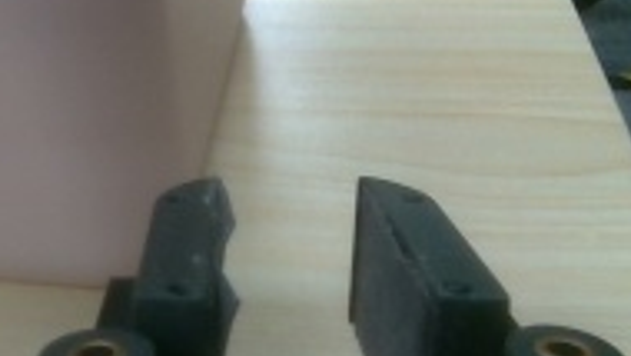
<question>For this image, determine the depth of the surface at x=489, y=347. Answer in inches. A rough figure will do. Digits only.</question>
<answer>3</answer>
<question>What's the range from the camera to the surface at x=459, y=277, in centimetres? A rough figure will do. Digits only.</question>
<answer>8</answer>
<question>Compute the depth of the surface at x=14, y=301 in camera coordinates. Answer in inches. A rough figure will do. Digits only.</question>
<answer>6</answer>
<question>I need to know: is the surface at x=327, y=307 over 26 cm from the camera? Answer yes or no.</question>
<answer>no</answer>
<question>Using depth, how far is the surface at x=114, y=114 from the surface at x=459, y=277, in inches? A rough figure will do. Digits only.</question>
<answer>3</answer>
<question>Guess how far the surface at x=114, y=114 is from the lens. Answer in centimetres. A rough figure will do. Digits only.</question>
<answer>13</answer>
